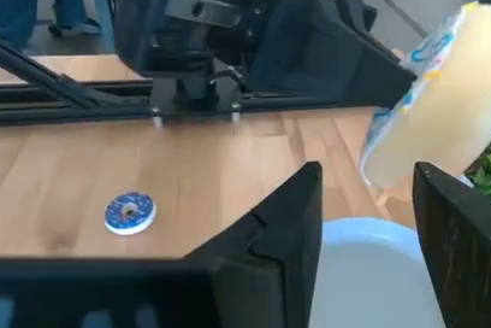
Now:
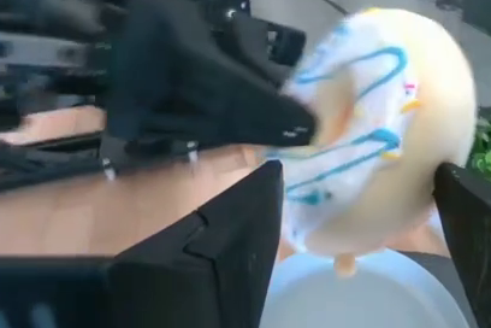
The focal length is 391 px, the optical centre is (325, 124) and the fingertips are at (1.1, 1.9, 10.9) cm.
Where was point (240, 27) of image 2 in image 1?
[347, 1]
